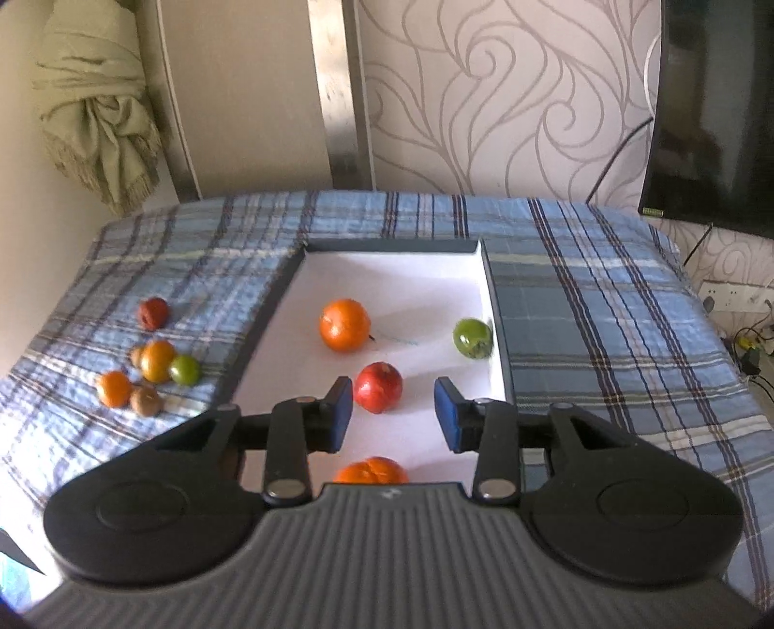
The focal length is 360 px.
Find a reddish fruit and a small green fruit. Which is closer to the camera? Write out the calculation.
Reddish fruit: at (380, 383), depth ≈ 21.7 cm
Small green fruit: at (471, 333), depth ≈ 24.8 cm
Depths: 21.7 < 24.8
Closer: reddish fruit
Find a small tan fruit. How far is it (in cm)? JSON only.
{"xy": [146, 402], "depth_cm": 22.5}
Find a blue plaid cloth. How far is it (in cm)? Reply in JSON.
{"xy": [608, 330], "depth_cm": 26.8}
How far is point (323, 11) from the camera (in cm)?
37.8
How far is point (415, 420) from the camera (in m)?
0.222
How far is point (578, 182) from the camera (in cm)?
53.9
